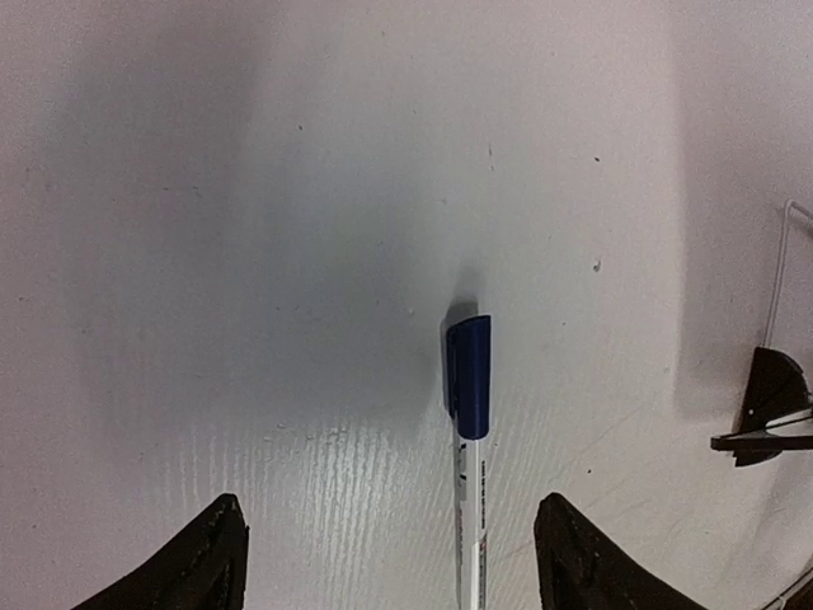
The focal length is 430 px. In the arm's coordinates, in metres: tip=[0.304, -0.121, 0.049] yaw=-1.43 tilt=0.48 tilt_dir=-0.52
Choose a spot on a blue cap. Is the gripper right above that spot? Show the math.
Blue cap: pixel (466, 337)
Going straight down, the gripper lands at: (352, 439)
Offset right in the image ≈ 0.036 m
Offset up in the image ≈ 0.035 m
Image right, in the arm's axes = (cos(yaw), sin(yaw)) = (cos(-1.43), sin(-1.43)) = (0.140, -0.990)
Image up, in the arm's axes = (-sin(yaw), cos(yaw)) = (0.990, 0.140)
Move = offset right * image right + offset up * image up = 0.036 * (0.140, -0.990) + 0.035 * (0.990, 0.140) = (0.040, -0.031) m
Goal = tip + move = (0.304, -0.121) + (0.040, -0.031) = (0.344, -0.152) m
Distance to move = sqrt(0.040^2 + (-0.031)^2) = 0.051 m
Lined up (within 0.02 m)? 0.051 >= 0.02, so no
